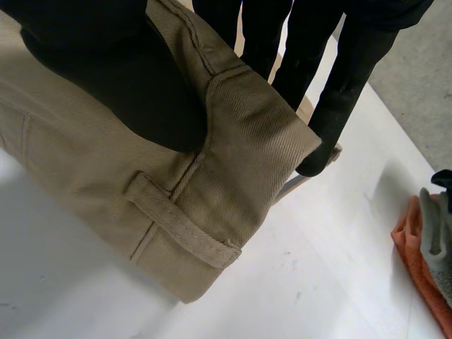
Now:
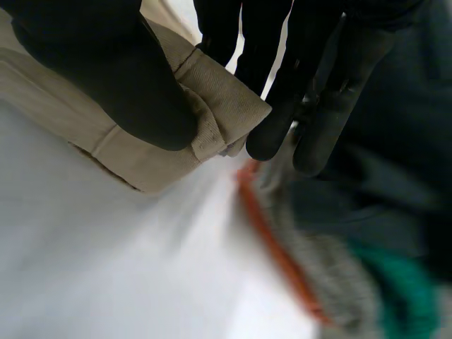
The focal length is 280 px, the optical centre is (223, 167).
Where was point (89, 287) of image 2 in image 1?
[325, 314]
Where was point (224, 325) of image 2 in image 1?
out of view
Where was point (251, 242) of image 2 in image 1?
[412, 295]
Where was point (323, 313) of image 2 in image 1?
out of view
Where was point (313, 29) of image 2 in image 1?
on the gripper
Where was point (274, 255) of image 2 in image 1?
[433, 311]
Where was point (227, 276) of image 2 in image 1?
[398, 322]
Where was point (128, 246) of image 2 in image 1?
[338, 288]
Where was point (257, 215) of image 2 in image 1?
[418, 272]
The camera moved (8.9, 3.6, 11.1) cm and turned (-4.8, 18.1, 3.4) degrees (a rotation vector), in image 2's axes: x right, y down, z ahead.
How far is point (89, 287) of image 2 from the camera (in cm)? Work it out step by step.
Match in image 1: (325, 314)
Lens distortion: small
Corrected for the turn = (325, 314) rotated by (4.8, -18.1, -3.4) degrees = (237, 274)
Disparity in x = 237 - 89 = 148 px
Pixels from centre = 237 - 223 = 14 px
Depth = (focal length * move right - pixels from centre * move ahead) / disparity = (280 * 8.9 - 14 * 11.1) / 148 = (2492 - 155.4) / 148 = 2336.6 / 148 = 15.8 cm
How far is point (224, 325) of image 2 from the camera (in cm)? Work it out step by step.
Match in image 1: out of view, so can't triangulate
Depth ~ 21.2 cm
